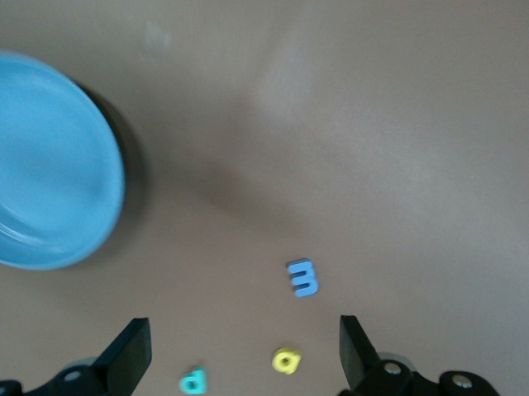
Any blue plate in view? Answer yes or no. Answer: yes
